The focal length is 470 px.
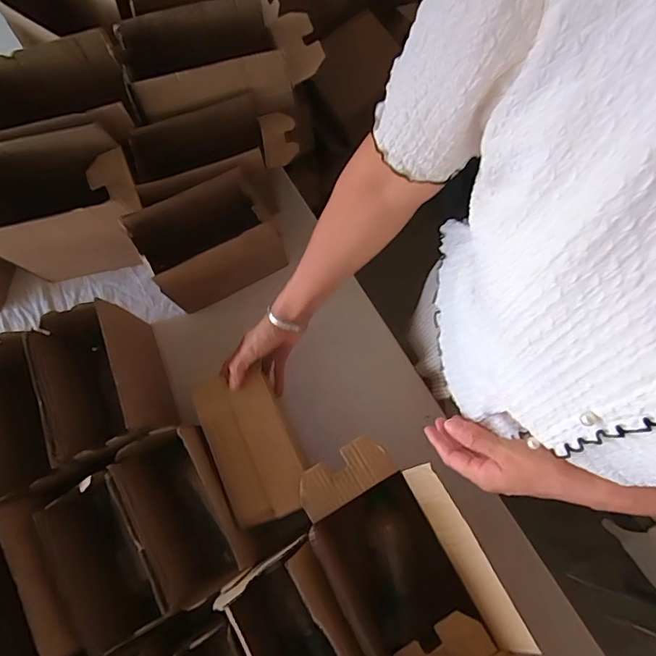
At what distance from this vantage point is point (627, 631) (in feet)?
4.390

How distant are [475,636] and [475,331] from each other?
365mm

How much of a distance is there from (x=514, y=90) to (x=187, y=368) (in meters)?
0.668

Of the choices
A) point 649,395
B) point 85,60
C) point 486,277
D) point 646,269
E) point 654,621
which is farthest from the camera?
point 654,621

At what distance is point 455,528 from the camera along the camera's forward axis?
0.544 metres

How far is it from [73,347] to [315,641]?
52.8cm

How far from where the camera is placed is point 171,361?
0.784 metres

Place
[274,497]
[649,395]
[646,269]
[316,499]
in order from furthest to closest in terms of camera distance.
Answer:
[274,497]
[316,499]
[649,395]
[646,269]

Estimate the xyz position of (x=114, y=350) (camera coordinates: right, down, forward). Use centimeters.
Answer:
(-30.6, 3.2, 66.6)

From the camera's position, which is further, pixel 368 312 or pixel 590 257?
pixel 368 312

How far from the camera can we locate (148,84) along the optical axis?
26.40 inches

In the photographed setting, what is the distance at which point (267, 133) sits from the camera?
73.8 cm

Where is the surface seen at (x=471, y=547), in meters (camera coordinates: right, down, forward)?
(0.160, 0.246, 0.522)

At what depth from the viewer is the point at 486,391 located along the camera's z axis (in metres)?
0.456

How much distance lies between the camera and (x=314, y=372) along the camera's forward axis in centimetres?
73.9

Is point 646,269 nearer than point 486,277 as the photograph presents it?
Yes

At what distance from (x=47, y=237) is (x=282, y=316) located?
0.360m

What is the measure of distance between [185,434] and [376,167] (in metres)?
0.405

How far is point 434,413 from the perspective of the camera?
755 mm

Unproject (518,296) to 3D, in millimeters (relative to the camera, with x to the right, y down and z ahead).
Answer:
(120, -20, 293)

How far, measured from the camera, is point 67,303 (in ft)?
2.752

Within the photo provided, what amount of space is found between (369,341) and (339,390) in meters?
0.094

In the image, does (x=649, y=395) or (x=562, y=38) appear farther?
(x=649, y=395)
